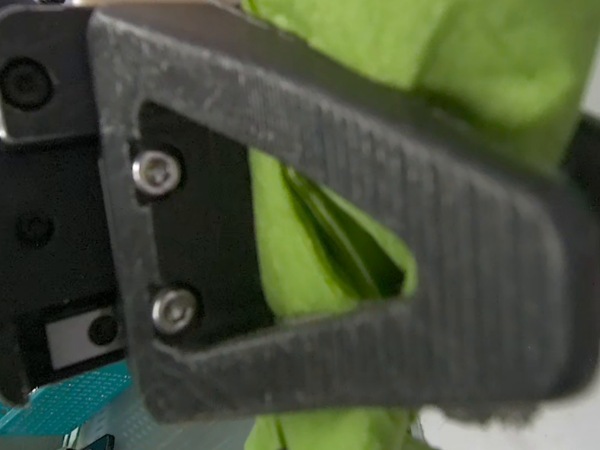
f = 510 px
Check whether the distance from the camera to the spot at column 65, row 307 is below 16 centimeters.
yes

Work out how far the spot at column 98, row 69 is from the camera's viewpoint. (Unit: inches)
~3.2 inches

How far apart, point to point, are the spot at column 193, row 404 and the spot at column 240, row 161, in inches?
~1.4 inches

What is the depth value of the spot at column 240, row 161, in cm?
~8.3 centimeters

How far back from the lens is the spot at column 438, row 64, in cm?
~4.9 centimeters

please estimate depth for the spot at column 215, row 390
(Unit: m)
~0.077 meters

